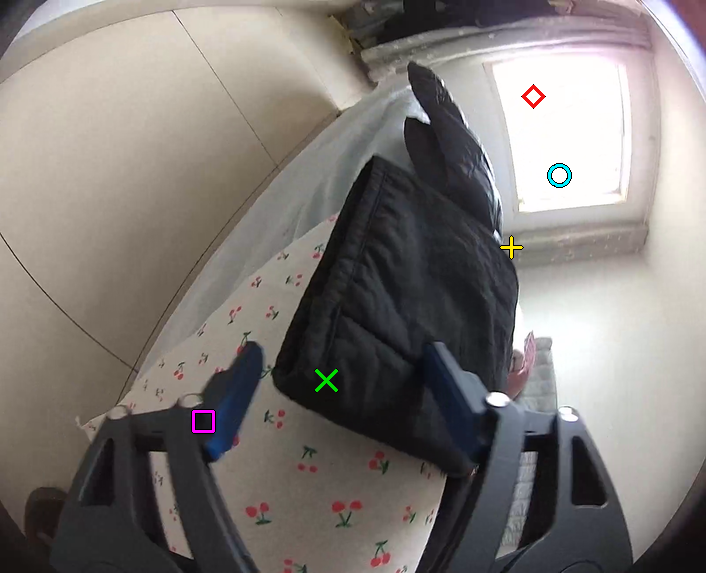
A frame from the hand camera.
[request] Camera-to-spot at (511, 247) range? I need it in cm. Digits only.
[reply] 213.2
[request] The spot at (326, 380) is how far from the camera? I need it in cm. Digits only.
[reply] 9.4
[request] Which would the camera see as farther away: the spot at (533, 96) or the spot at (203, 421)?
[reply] spot at (533, 96)
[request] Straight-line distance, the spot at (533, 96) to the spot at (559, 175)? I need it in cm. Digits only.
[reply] 78.4
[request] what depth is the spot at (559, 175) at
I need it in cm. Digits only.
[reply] 169.9
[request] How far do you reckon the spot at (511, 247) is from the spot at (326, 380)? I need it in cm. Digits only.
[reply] 257.0
